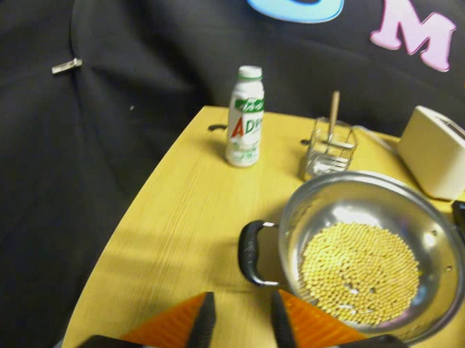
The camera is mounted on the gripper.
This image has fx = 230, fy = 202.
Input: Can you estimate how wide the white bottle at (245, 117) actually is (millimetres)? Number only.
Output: 55
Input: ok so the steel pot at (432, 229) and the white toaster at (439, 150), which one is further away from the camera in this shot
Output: white toaster
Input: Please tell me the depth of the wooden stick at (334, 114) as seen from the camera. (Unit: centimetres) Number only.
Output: 40.9
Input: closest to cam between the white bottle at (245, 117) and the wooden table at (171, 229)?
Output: wooden table
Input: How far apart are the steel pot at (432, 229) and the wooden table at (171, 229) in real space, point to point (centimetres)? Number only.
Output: 39.1
